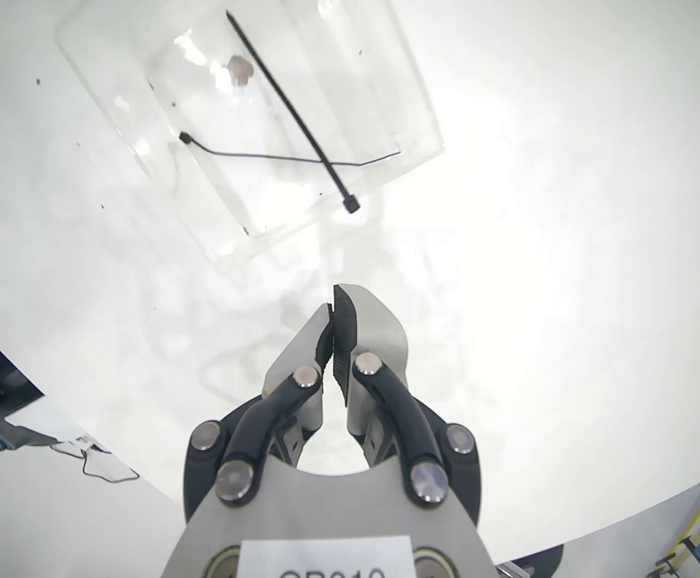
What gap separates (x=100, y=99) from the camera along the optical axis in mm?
111

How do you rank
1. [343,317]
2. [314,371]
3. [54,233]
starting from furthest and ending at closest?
[54,233], [343,317], [314,371]

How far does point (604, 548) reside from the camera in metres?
1.451

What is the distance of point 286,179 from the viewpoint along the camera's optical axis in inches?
5.09

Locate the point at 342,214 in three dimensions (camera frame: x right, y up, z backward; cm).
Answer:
(0.0, 3.7, -13.7)

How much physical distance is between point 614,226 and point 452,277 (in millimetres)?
102

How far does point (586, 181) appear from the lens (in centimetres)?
13.3

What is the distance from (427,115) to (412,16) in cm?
4.0

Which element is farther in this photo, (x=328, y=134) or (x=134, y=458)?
(x=134, y=458)

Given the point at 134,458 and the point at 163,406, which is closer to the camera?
the point at 163,406

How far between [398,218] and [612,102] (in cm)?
12.5

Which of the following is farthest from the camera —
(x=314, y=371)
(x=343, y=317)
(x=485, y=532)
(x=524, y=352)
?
(x=485, y=532)

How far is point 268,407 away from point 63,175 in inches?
6.24

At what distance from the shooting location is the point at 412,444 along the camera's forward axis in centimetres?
6.3

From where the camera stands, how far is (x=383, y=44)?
0.108 m

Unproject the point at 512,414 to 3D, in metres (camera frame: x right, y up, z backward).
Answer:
(0.134, -0.100, -0.202)

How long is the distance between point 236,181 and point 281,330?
8.8 cm

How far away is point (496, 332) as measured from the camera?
0.170 metres

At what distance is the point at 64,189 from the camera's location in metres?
0.126

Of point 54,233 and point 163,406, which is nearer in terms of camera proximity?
point 54,233

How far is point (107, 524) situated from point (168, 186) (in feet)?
7.289

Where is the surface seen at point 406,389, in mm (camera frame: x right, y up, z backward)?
(19, -30, -77)

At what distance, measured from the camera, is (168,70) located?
4.25 inches
